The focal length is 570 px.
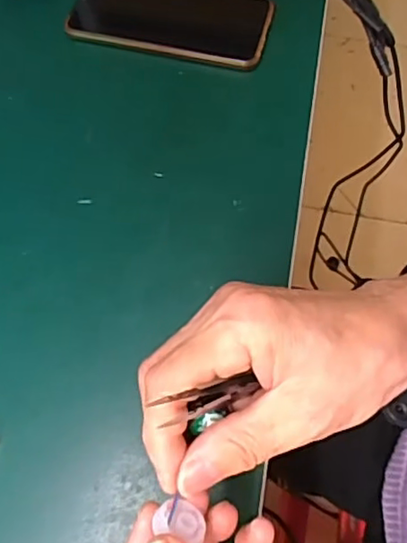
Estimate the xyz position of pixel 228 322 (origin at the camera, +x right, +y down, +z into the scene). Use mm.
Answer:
(10, 18, 225)

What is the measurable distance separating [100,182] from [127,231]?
0.046 m

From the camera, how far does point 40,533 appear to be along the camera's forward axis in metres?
0.333

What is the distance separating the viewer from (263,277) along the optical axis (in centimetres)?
37.0

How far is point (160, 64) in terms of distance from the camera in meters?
0.448

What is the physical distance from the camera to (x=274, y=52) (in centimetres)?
43.8

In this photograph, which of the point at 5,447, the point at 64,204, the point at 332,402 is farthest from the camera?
the point at 64,204

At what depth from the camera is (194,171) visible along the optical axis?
406 millimetres

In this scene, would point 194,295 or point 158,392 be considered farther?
point 194,295

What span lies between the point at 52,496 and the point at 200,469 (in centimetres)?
13.6

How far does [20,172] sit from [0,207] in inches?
1.25

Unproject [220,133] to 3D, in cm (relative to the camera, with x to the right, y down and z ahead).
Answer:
(1.2, -10.4, 41.5)

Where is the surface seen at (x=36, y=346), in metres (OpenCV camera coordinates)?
(-0.104, 0.044, 0.374)

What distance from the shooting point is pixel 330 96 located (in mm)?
1451

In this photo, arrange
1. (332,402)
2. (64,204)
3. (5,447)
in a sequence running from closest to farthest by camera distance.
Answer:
(332,402) < (5,447) < (64,204)

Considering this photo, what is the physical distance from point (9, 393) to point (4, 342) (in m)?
0.031

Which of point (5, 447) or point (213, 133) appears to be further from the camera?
point (213, 133)

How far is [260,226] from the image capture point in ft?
1.258

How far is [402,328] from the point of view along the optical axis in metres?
0.242

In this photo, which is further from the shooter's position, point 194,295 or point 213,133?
point 213,133

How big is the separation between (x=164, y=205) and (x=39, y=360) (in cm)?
12.7

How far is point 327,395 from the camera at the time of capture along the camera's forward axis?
0.749 feet

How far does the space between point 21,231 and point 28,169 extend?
52 mm
